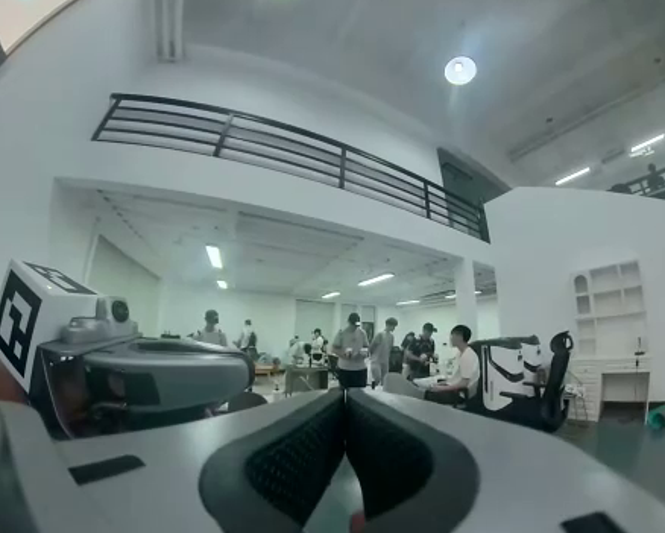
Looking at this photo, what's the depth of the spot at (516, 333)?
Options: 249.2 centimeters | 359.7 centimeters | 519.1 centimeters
359.7 centimeters
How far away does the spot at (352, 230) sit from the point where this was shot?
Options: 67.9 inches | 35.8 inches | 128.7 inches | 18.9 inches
128.7 inches
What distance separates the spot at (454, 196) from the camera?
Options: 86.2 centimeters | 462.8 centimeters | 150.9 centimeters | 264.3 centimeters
462.8 centimeters
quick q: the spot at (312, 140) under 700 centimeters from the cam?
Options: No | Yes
Yes
